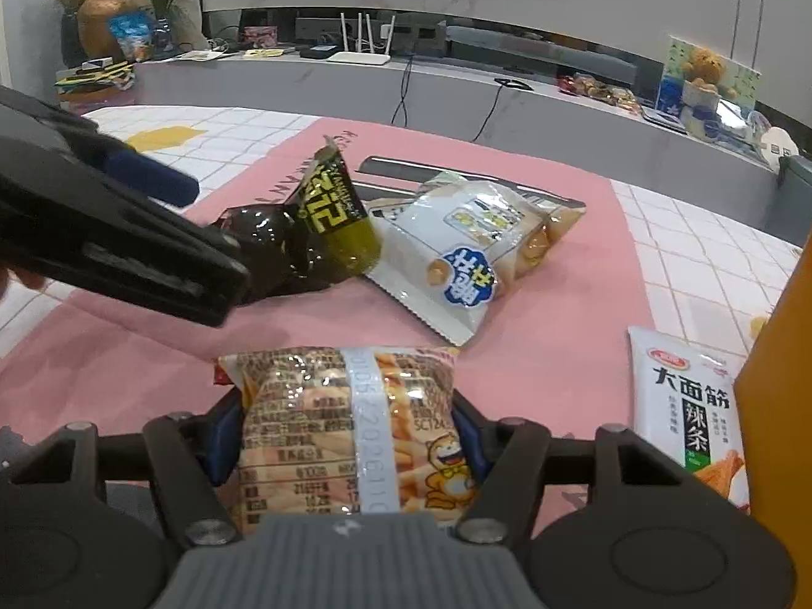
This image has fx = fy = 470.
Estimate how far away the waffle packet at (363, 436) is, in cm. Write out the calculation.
Real size ≈ 4.8 cm
Edges: (242, 442), (457, 432)
Size in the image = √((457 − 242)² + (442 − 432)²) = 215 px
Depth = focal length × real size ÷ size in the image = 470 × 4.8 ÷ 215 = 10.5 cm
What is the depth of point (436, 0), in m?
1.33
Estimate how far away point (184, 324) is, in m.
0.20
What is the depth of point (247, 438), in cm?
9.7
